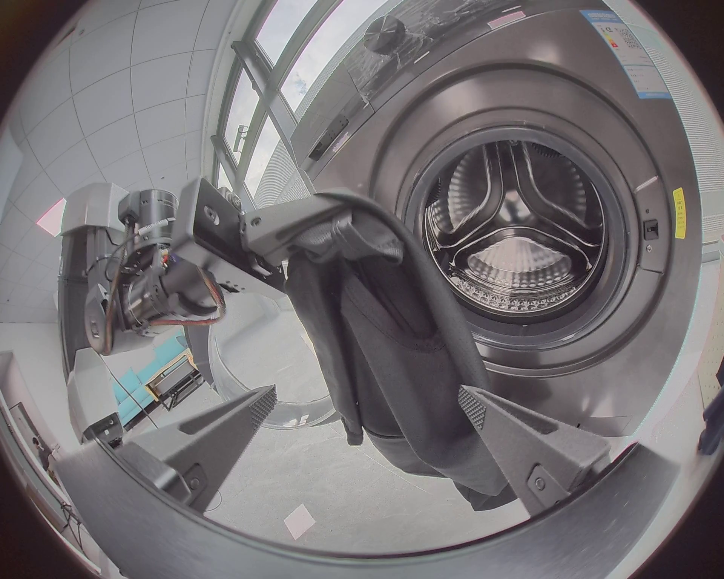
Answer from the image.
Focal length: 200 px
the surface at (494, 302) depth from viewpoint: 37 cm.
direct distance the surface at (252, 172)–the surface at (313, 286): 268 cm.
the surface at (313, 286) depth estimate: 13 cm.
distance camera to the surface at (292, 284): 13 cm.
proximity winner the surface at (452, 126) vs the surface at (358, 278): The surface at (358, 278).
the surface at (252, 172) camera distance: 199 cm.
viewer distance to the surface at (376, 455): 48 cm.
Euclidean the surface at (358, 278)–the surface at (452, 126): 23 cm.
